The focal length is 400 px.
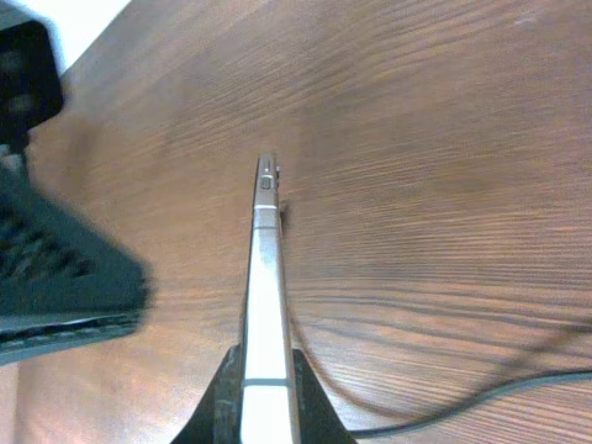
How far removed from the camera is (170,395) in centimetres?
38.0

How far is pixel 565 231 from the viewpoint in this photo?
18.2 cm

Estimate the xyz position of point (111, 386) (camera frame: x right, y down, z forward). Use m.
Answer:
(-0.221, 0.198, 0.466)

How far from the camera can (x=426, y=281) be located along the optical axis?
0.222 m

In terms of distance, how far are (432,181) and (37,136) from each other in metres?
0.861

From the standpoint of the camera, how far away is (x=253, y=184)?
0.326 m

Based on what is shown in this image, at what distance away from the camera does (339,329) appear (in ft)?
0.843

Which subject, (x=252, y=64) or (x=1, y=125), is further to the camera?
(x=252, y=64)

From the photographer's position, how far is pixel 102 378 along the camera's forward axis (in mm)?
487

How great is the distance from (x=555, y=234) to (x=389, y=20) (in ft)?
0.525

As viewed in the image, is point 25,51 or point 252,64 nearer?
point 25,51

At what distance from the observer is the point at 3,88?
144mm

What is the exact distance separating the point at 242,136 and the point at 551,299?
250 millimetres

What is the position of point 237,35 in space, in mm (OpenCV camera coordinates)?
(-53, -170, 360)

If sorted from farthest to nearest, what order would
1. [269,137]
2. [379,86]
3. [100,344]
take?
[100,344]
[269,137]
[379,86]

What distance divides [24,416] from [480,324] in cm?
82.7

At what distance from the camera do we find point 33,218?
9.8 cm

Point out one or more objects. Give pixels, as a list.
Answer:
- phone [268, 248]
